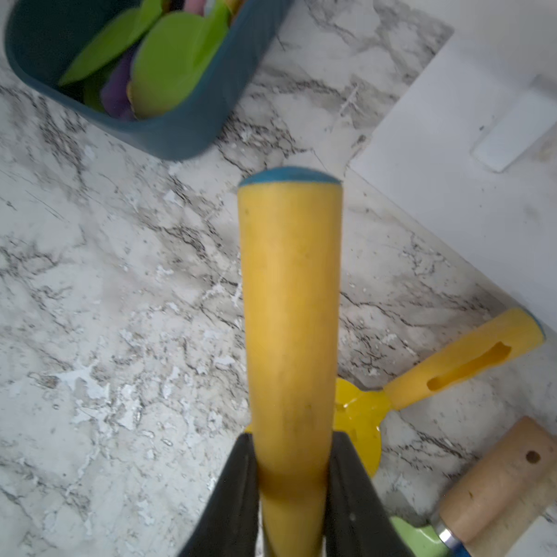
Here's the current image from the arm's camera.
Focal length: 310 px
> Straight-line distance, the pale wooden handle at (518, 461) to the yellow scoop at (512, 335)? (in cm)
6.6 centimetres
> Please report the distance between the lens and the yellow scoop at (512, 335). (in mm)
189 millimetres
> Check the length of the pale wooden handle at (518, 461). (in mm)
78 millimetres
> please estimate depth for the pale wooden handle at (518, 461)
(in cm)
17.8 centimetres
